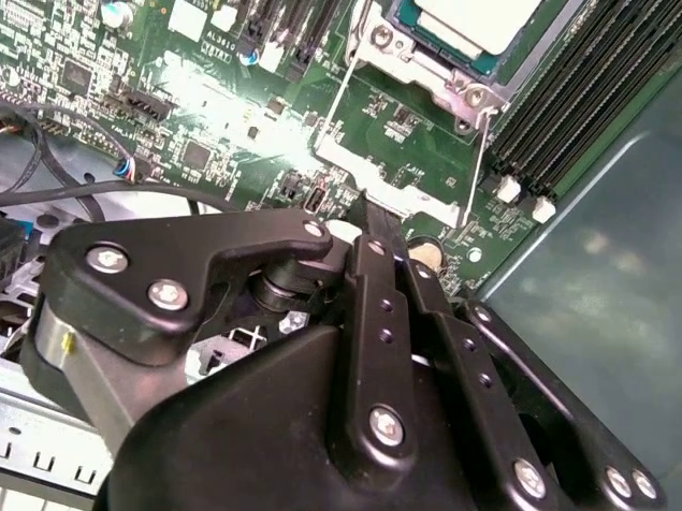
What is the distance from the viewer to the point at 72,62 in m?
0.179

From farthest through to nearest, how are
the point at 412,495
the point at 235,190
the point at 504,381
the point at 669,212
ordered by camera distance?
the point at 235,190 > the point at 669,212 > the point at 504,381 > the point at 412,495

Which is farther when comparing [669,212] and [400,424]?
[669,212]

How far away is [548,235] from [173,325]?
0.189 metres

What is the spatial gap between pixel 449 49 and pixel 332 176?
0.241 feet

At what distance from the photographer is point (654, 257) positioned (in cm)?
18.4

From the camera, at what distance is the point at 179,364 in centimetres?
7.3

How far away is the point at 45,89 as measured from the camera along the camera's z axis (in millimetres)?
186

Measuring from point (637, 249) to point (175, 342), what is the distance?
0.193m

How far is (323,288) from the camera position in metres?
0.113

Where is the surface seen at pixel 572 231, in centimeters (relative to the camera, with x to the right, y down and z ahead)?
(10.6, -1.1, 19.4)

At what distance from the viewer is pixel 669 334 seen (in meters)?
0.216

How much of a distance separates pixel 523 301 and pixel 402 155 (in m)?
0.092

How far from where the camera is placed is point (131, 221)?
0.269ft

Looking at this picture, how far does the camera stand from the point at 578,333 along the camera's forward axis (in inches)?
8.55

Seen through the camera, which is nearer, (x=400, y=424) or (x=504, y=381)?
(x=400, y=424)

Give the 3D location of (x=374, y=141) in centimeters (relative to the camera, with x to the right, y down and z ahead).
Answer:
(1.5, -5.2, 19.4)

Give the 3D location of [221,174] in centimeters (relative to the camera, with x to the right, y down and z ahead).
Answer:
(-5.7, -3.9, 20.4)

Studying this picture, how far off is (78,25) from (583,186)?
229 mm

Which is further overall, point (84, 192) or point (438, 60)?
point (84, 192)

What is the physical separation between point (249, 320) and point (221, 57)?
0.410ft

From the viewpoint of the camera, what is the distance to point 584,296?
0.667 ft

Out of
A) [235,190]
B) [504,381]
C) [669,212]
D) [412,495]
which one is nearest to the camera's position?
[412,495]
